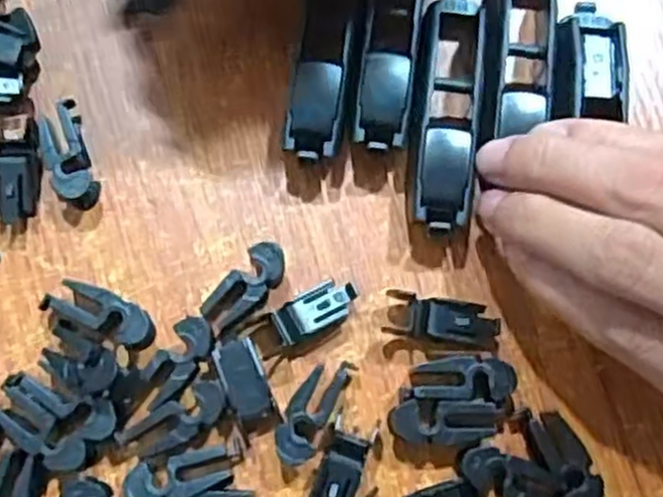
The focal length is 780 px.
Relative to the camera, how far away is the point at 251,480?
0.667ft

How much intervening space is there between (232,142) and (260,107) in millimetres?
14

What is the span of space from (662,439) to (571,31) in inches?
4.52

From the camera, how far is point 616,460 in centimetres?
20.6

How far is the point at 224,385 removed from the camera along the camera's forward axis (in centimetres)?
19.8

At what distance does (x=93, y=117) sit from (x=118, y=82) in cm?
1.3

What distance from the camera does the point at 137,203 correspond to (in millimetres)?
218

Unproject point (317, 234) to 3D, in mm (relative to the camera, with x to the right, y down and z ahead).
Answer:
(-4, -4, 218)

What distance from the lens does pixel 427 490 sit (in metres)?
0.201

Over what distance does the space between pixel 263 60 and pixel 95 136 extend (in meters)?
0.054

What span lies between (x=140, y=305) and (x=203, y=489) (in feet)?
0.171

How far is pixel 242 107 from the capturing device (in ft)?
0.741

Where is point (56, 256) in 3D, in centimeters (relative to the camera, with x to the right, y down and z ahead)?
(-7.7, 0.2, 21.4)

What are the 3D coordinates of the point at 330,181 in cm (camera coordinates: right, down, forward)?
(0.0, -1.9, 22.1)

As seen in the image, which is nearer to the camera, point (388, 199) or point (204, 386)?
point (204, 386)

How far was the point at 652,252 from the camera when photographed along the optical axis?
0.167m

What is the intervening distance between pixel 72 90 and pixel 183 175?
1.67 inches

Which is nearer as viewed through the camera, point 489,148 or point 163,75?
point 489,148

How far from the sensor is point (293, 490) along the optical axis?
0.666 ft

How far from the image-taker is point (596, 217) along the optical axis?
0.174 metres
